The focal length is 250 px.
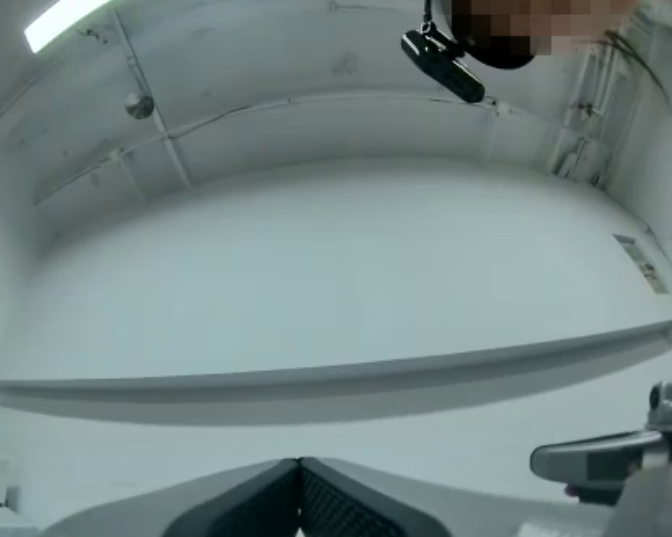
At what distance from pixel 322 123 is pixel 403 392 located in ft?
5.738

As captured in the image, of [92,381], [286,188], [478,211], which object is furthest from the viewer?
[286,188]

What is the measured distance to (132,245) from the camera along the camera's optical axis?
1.286m

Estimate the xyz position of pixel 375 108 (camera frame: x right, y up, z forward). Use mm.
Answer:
(304, 1127, 1689)

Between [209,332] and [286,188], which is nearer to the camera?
[209,332]

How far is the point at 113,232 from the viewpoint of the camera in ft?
4.763

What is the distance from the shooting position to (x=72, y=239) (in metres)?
1.520

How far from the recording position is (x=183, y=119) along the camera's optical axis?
1503 millimetres

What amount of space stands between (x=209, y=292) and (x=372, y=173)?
4.295 ft

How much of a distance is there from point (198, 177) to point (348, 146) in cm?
117.0

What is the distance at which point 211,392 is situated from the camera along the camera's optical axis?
0.790m

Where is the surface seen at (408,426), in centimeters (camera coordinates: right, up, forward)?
(27.2, -52.5, 73.0)

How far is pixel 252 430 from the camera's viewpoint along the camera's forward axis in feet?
2.291

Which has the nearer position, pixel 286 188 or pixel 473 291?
pixel 473 291

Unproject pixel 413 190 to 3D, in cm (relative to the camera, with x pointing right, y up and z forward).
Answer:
(47.2, 48.3, 153.5)

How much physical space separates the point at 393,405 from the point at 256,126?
6.143 ft

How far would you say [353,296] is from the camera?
93.1 cm

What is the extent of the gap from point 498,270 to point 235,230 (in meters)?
1.287

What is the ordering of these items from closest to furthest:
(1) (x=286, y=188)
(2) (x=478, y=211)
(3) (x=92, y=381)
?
(3) (x=92, y=381), (2) (x=478, y=211), (1) (x=286, y=188)

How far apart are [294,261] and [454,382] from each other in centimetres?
81.6

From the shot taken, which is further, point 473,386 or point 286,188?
point 286,188

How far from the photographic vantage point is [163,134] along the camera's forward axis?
143.0cm

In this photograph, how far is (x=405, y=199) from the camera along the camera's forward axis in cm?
144.6
